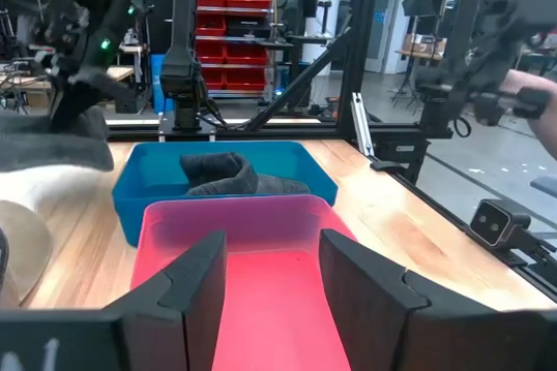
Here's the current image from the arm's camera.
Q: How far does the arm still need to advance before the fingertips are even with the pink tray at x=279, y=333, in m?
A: Looks like 0.13m.
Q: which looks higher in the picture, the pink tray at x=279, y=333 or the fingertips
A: The fingertips are higher in the picture.
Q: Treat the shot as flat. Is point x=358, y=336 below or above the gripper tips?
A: In the shot, point x=358, y=336 is below the gripper tips.
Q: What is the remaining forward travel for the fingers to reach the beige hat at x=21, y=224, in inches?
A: The beige hat at x=21, y=224: 9in.
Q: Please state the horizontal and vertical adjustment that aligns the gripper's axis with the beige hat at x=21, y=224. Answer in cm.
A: Shift 25cm to the left and 11cm down.
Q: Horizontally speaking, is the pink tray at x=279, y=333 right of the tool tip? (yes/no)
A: Yes
